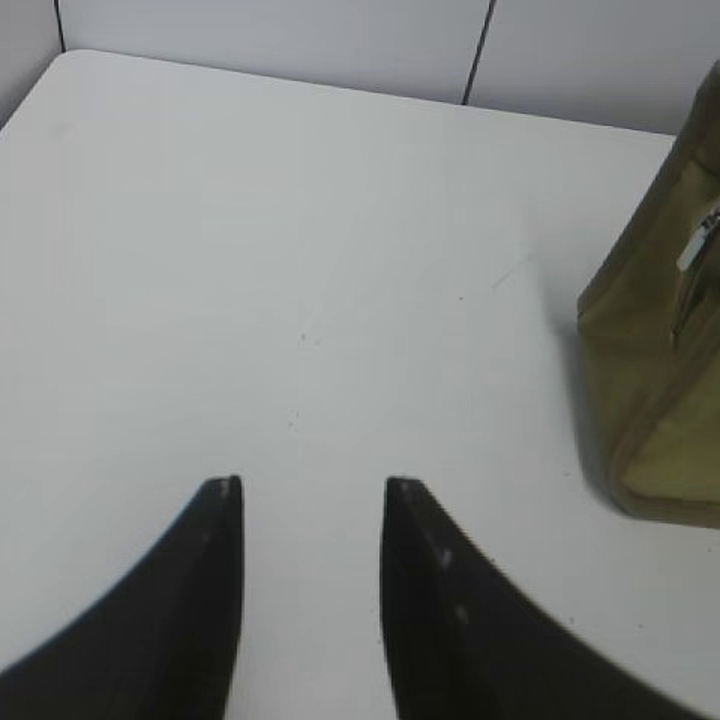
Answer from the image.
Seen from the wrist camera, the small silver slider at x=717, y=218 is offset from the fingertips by 190 millimetres right.
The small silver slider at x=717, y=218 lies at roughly 345 millimetres from the camera.
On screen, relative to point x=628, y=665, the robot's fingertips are higher.
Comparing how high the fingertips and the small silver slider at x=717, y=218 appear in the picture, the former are lower.
